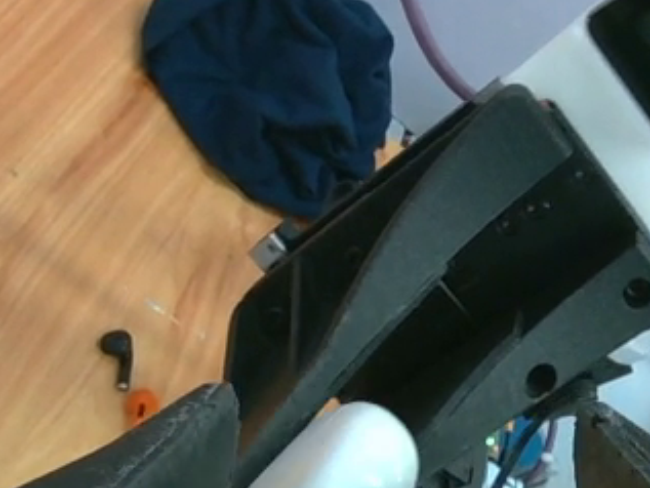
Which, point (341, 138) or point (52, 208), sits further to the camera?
point (341, 138)

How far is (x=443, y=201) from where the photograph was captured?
0.618 feet

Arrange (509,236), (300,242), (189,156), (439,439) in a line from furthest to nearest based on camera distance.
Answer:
(189,156) > (300,242) > (509,236) > (439,439)

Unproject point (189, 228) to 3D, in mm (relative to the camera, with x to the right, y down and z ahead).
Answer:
(-84, -9, 517)

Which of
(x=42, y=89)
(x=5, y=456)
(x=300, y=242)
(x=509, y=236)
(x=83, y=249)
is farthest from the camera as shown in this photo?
(x=42, y=89)

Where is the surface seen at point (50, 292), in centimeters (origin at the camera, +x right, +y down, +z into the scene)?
(-14.4, 2.6, 43.5)

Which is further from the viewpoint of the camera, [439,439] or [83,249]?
[83,249]

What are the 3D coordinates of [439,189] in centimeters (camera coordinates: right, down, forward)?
(2.7, -1.3, 18.8)

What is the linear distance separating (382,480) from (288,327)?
0.08m

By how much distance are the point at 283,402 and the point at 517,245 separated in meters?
0.08

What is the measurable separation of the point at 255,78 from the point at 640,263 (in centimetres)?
40.3

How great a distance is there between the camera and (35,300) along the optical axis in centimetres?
42.8

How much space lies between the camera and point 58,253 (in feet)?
1.48

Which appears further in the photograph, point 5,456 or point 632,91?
point 5,456

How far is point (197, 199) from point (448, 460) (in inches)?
14.80

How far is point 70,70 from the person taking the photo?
1.711 feet

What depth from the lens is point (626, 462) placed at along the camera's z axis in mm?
102

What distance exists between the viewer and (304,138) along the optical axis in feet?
1.83

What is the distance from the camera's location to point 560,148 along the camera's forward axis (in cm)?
18.7

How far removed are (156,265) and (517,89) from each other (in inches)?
13.19

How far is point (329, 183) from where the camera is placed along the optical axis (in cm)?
58.5

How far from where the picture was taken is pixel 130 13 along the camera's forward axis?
0.58 metres

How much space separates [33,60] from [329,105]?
0.603ft
